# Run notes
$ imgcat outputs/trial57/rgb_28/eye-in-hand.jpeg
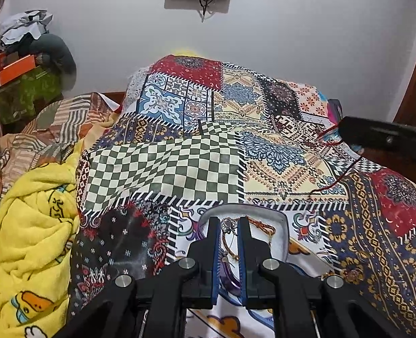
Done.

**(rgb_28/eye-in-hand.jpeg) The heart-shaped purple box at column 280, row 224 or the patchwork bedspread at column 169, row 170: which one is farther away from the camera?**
the patchwork bedspread

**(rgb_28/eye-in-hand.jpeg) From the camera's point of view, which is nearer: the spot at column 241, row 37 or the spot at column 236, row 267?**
the spot at column 236, row 267

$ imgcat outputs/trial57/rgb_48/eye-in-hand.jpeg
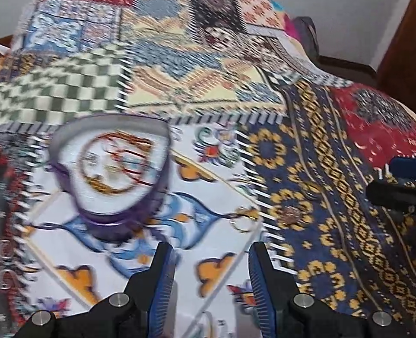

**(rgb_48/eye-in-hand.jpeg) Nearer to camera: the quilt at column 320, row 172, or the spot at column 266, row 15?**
the quilt at column 320, row 172

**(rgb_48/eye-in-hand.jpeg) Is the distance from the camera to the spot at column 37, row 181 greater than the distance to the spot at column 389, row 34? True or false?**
false

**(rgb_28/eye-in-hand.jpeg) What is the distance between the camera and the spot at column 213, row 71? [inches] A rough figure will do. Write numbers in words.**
twenty-six inches

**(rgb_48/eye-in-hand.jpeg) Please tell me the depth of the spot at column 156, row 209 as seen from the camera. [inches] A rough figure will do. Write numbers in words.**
seven inches

